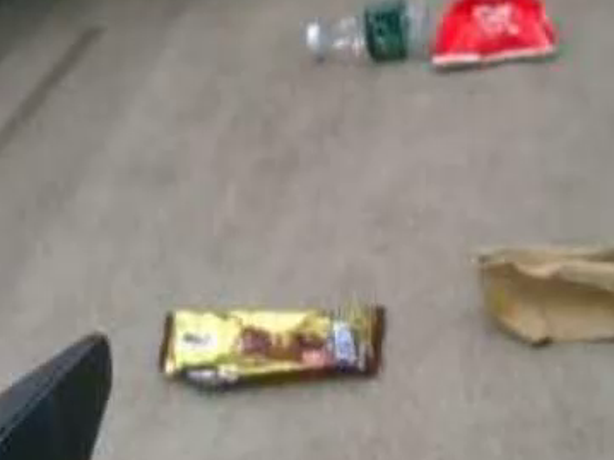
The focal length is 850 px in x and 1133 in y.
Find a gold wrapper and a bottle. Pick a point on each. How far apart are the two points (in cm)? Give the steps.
Gold wrapper: at (212, 346), depth ≈ 77.4 cm
Bottle: at (390, 29), depth ≈ 117.2 cm
Difference across the image ≈ 33.7 cm
Depth difference = 117.2 − 77.4 = 39.8 cm
Distance = √(difference across the image² + depth difference²) = √(33.7² + 39.8²) = 52.2 cm
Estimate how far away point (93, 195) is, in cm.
105.1
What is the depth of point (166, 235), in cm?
95.9
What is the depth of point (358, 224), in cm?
91.7
